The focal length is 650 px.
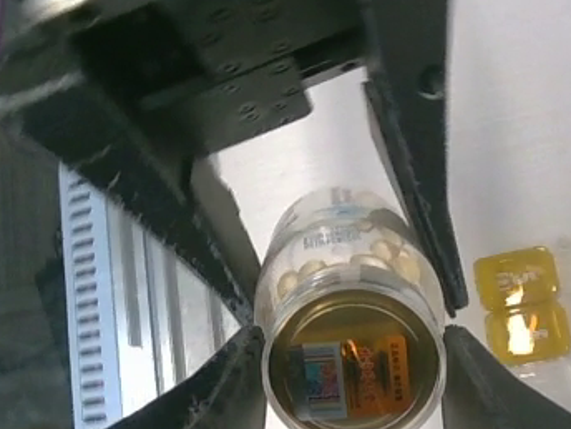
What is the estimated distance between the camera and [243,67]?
17.2cm

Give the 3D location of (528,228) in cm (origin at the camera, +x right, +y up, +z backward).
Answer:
(13.7, -0.8, -35.0)

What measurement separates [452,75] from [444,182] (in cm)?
23.4

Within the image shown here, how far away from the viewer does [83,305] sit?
0.46 metres

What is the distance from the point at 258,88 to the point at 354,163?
0.21 meters

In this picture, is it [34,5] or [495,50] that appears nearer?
[34,5]

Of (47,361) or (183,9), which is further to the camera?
(47,361)

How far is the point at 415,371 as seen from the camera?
0.441 ft

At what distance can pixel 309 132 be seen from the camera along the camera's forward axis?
41.5 cm

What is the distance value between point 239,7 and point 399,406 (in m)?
0.09

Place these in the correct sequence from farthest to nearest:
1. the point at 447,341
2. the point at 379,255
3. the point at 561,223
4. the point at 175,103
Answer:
the point at 561,223
the point at 175,103
the point at 379,255
the point at 447,341

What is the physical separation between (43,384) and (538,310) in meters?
0.34

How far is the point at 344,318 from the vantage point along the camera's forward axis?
0.14 meters

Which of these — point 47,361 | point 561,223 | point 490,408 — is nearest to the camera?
point 490,408

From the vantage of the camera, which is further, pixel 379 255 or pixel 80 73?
pixel 379 255

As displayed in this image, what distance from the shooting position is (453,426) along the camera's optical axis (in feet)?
0.39

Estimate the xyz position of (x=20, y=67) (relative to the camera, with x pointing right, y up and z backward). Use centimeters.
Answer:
(-5.1, 2.8, -13.3)

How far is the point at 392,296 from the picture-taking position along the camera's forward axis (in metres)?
0.13

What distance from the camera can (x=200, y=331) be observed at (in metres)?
0.42

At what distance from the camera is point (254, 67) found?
0.17 metres

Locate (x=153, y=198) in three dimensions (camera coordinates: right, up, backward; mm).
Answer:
(-32, 4, -164)

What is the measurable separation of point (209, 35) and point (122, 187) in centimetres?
4.1

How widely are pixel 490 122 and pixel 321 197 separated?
0.699 feet
